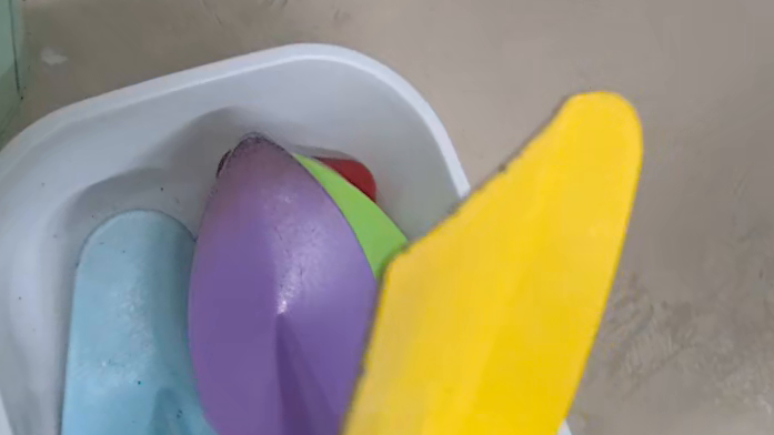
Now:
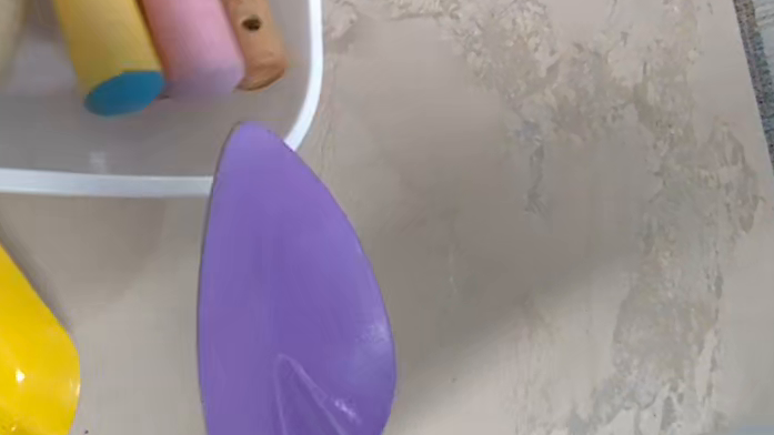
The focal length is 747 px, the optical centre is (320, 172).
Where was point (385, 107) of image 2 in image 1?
out of view
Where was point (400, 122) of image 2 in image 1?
out of view
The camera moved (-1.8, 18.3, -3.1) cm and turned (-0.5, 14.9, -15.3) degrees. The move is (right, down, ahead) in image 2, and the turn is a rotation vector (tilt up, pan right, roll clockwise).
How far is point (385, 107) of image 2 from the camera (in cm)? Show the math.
Same point in image 1: out of view, so can't triangulate
Estimated depth ≈ 37.1 cm
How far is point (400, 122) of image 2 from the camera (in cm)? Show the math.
Same point in image 1: out of view, so can't triangulate
Estimated depth ≈ 37.6 cm
